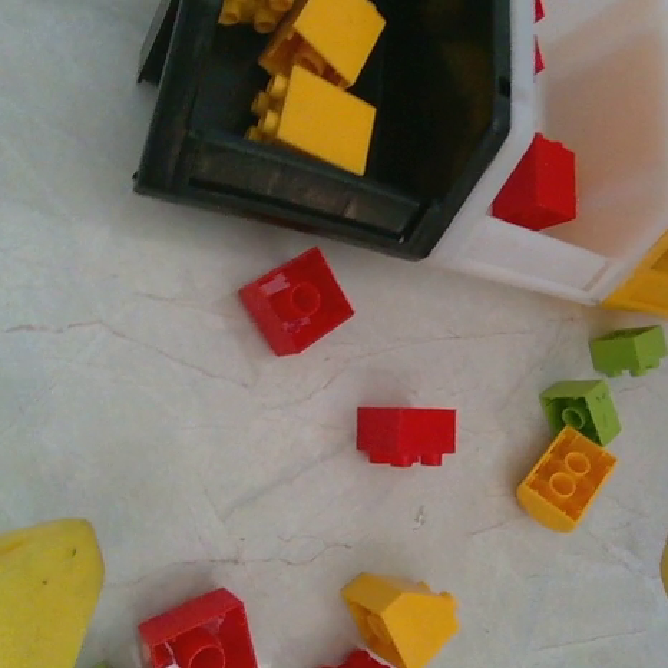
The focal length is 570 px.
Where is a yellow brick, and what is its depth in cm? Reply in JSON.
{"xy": [402, 619], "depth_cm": 21.8}
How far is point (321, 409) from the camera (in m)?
0.243
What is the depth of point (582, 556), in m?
0.327
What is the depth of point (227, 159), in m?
0.187
